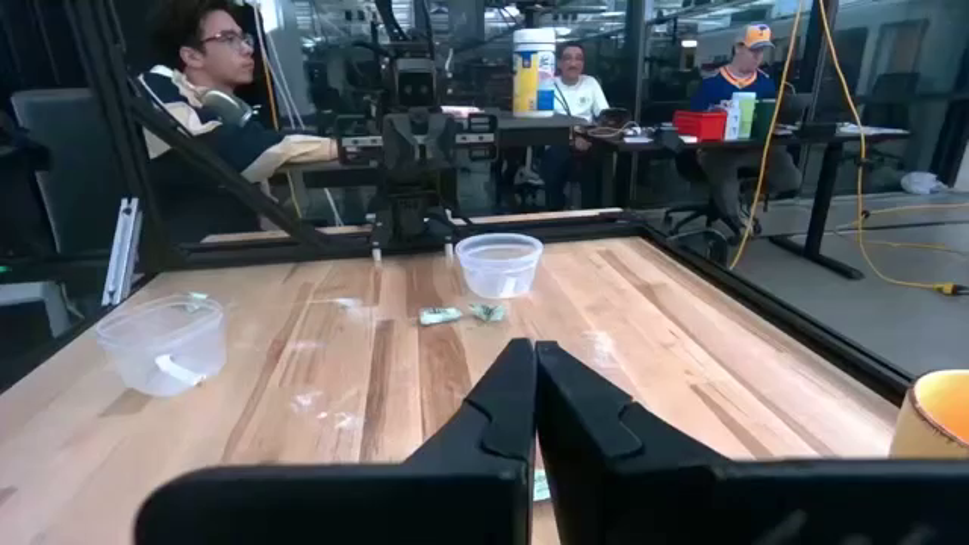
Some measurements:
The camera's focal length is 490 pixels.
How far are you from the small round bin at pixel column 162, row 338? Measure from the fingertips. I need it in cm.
40.1 centimeters

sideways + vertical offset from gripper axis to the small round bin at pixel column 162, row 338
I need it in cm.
28.0 centimeters to the left and 13.2 centimeters down

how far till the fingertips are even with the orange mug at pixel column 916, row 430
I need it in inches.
3.2 inches

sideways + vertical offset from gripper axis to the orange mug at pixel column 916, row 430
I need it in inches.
6.9 inches to the right and 3.3 inches down

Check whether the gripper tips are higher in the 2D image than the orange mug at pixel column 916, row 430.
yes

